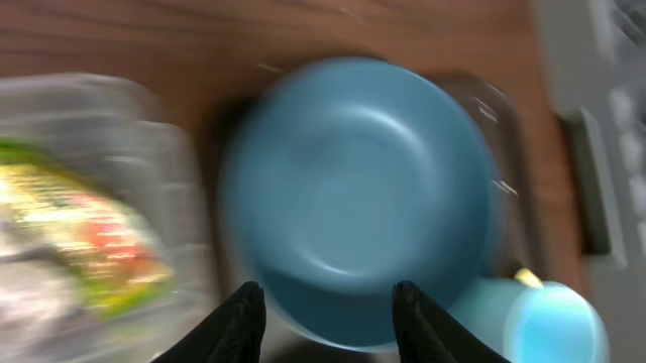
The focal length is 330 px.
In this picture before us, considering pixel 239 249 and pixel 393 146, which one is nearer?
pixel 239 249

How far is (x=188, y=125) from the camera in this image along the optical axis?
0.249m

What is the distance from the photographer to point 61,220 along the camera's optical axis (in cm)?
20.1

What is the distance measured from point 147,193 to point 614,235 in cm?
41.1

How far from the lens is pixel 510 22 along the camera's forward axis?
1.146 ft

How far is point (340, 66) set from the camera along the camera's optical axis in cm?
23.6

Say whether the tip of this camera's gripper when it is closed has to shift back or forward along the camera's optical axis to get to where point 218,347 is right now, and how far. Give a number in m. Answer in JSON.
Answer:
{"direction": "back", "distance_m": 0.033}

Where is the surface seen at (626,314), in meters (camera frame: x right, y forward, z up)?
(0.282, 0.305, -0.123)

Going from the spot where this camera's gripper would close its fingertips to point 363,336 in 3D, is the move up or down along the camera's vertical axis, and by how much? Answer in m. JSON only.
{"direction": "down", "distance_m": 0.073}

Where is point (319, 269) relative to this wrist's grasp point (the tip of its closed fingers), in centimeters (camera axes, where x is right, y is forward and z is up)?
(-0.4, 16.6, -3.6)

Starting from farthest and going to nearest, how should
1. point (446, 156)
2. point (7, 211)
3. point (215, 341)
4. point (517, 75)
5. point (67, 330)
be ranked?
point (517, 75), point (446, 156), point (67, 330), point (7, 211), point (215, 341)

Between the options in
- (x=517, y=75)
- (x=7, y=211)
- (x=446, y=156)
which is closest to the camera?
(x=7, y=211)

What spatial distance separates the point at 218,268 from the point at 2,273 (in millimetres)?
117

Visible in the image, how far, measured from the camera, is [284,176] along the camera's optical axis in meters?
0.261

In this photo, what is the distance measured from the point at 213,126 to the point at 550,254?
0.343 meters

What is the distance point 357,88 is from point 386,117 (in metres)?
0.038

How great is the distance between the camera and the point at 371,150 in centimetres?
28.4

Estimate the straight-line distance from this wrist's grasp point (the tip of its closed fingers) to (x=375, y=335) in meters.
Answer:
0.153

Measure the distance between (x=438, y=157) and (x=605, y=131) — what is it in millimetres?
176

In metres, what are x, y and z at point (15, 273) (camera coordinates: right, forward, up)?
(-0.170, 0.179, -0.050)

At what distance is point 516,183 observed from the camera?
325mm

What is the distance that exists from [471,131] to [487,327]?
145 mm

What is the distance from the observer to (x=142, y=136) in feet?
0.776

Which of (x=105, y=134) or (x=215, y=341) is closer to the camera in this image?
(x=215, y=341)

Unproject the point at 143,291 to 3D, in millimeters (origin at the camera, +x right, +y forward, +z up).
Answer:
(-121, 217, -73)

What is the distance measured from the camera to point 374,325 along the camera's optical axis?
0.234m

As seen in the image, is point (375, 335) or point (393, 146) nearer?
point (375, 335)
